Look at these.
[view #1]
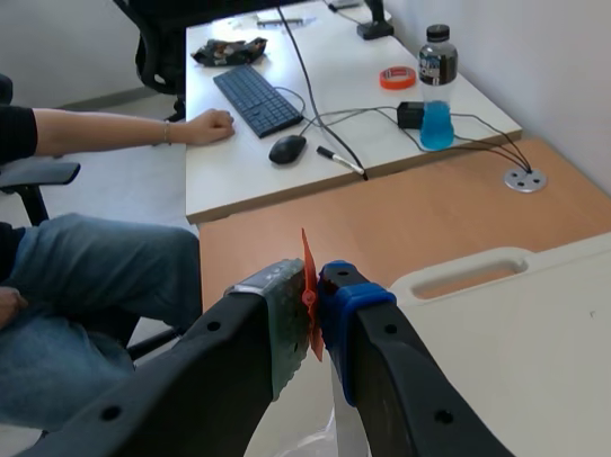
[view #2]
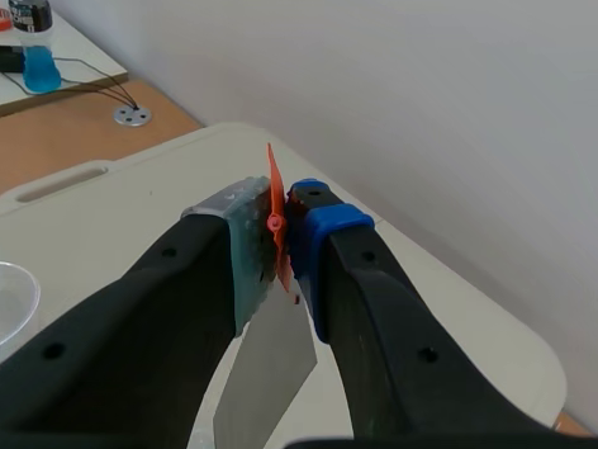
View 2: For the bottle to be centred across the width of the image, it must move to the right.
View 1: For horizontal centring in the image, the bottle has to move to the left.
